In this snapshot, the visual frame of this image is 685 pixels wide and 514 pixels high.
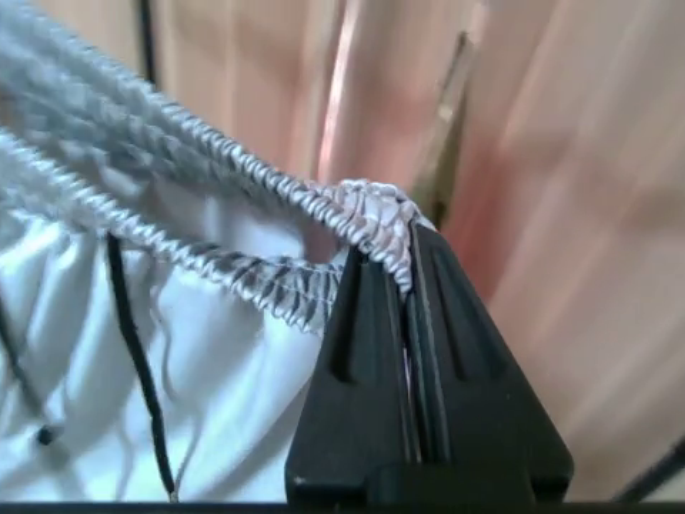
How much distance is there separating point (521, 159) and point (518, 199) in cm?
6.0

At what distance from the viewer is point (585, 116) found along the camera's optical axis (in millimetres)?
534

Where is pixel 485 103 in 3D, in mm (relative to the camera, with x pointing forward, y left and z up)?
(576, -180, 194)

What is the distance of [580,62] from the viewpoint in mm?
504

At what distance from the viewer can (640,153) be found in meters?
0.53

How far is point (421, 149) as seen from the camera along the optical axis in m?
0.67

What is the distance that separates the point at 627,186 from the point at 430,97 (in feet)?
0.90

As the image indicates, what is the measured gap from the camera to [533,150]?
58.6 centimetres

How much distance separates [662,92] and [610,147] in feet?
0.26

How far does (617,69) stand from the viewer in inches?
19.38

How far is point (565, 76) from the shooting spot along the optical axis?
518mm

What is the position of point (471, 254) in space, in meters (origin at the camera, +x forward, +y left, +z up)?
(0.732, -0.205, 0.004)

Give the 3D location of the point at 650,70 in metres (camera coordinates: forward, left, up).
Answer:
(0.480, -0.330, 0.200)

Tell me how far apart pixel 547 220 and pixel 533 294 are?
143 mm

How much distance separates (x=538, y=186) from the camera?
61.0cm

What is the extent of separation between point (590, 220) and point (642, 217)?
62 millimetres

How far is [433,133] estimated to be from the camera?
0.64m

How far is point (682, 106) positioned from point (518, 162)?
0.18 metres
